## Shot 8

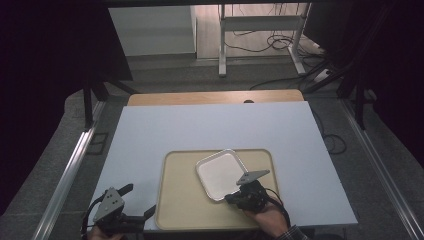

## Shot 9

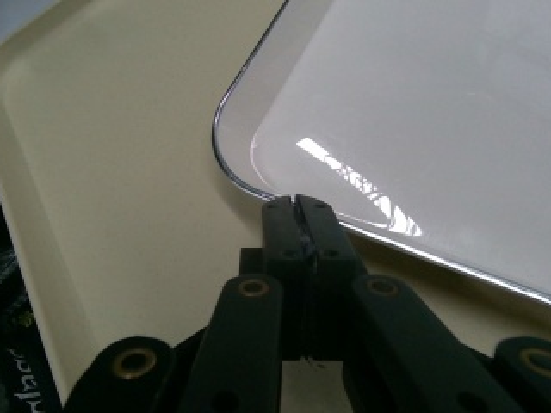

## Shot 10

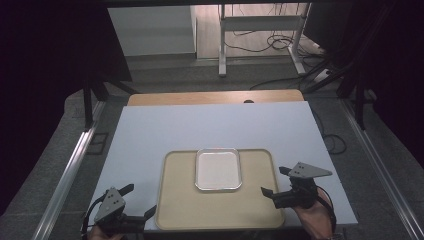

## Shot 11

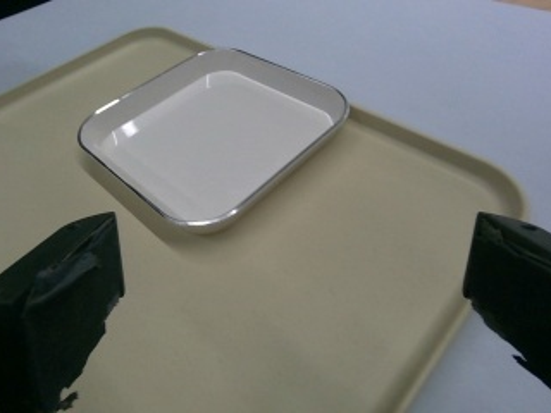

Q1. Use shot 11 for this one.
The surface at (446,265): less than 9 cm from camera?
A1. no

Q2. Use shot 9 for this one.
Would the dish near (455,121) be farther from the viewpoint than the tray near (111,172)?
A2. no

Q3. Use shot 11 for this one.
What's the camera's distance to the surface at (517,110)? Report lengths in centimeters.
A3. Depth: 26.7 cm.

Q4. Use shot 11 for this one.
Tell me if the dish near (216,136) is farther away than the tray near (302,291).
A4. yes

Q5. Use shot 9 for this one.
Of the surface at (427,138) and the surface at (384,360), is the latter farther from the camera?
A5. no

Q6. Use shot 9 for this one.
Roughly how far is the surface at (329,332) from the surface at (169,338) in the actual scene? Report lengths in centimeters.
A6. roughly 6.9 cm

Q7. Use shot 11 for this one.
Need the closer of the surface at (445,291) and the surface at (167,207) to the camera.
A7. The surface at (445,291) is closer.

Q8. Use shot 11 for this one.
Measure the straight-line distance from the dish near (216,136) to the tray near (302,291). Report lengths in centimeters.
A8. Around 13.6 cm, point to point.

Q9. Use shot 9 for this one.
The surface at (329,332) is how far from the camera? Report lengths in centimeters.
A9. Around 7.5 cm.

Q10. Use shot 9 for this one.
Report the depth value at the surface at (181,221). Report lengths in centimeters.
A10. That's 14.0 cm.

